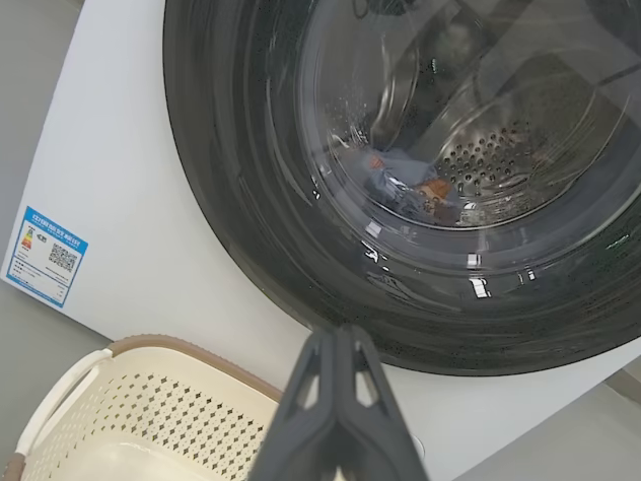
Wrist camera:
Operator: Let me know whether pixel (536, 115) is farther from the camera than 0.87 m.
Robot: No.
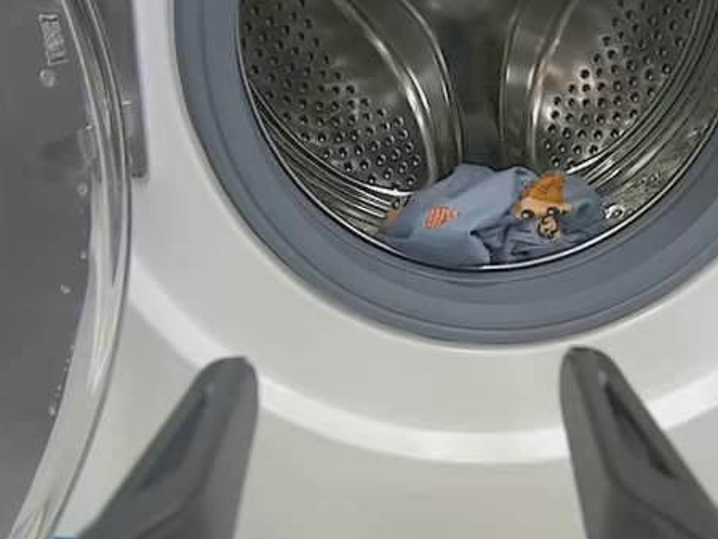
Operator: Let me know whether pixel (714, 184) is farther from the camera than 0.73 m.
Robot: No.
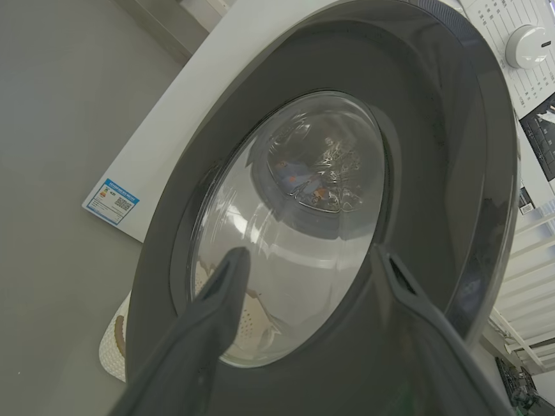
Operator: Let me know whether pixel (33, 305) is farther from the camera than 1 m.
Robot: No.
